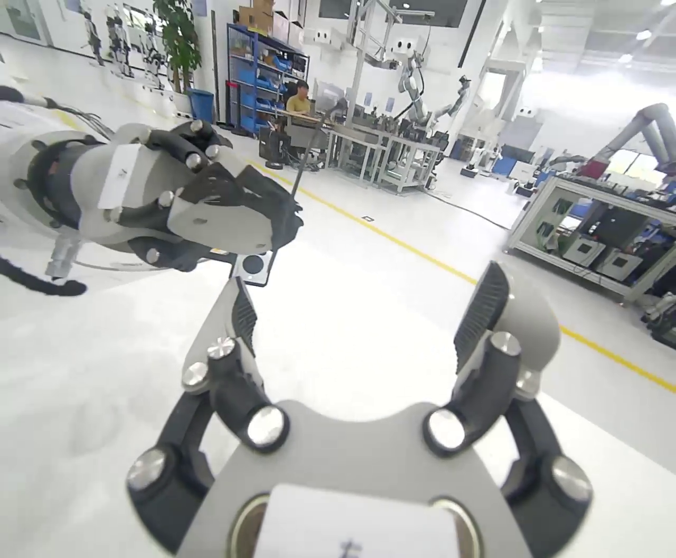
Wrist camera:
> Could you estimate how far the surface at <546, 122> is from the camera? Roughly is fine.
Maybe 4.92 meters.
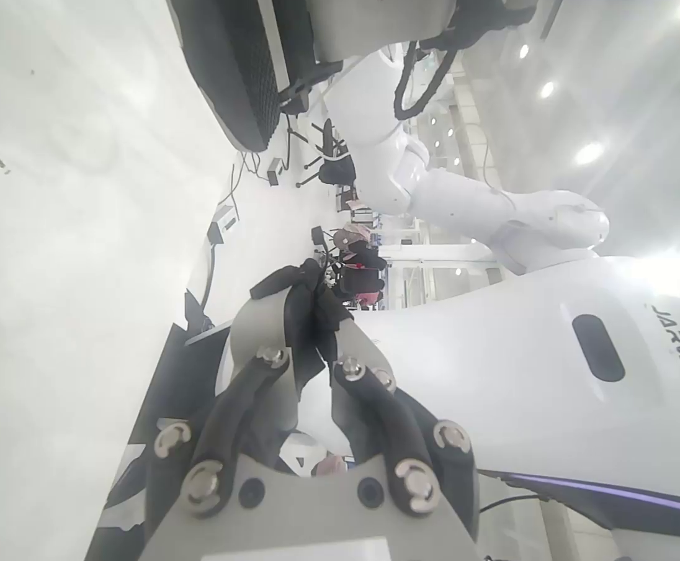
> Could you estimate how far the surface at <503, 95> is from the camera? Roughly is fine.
Maybe 5.43 meters.
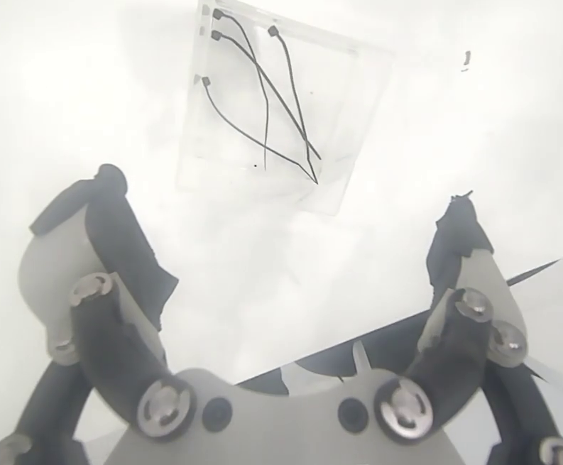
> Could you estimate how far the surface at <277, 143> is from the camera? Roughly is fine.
Maybe 0.20 meters.
